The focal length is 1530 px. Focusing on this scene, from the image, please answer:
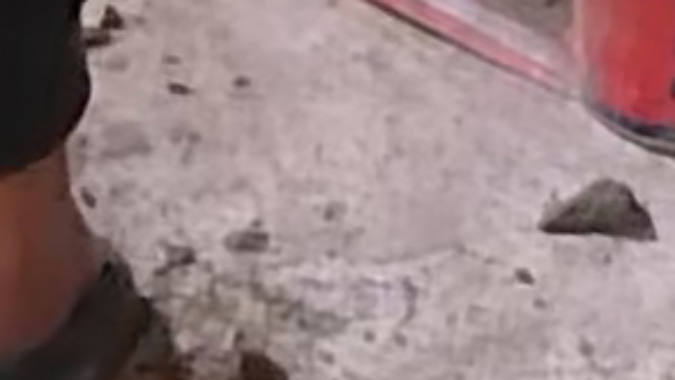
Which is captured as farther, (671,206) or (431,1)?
(431,1)

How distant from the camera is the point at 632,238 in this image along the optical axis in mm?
878

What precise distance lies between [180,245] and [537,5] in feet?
1.020

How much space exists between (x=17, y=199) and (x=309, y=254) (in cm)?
19.8

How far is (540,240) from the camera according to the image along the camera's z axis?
87.9cm

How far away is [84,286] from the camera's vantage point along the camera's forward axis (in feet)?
2.569

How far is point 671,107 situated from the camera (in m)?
0.920

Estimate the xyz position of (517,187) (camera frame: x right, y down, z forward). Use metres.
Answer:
(0.108, -0.001, 0.920)

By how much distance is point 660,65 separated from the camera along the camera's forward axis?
0.903 m

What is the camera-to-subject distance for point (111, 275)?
80.3 centimetres

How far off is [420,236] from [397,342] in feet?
0.276

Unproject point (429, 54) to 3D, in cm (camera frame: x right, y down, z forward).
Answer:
(6.1, -9.1, 103.0)

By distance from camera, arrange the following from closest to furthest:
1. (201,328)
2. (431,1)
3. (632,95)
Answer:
(201,328) → (632,95) → (431,1)

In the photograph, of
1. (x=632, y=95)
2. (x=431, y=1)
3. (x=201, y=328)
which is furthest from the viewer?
(x=431, y=1)

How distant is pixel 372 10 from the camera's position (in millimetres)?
1062

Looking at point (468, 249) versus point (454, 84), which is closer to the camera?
point (468, 249)

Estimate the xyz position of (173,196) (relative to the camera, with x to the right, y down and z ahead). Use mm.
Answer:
(-95, 4, 917)

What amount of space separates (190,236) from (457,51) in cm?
24.3

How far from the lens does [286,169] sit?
935mm

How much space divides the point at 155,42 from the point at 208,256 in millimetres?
203

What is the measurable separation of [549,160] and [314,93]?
0.519 feet

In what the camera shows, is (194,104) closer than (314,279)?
No

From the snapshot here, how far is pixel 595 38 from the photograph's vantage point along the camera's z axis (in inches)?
37.39
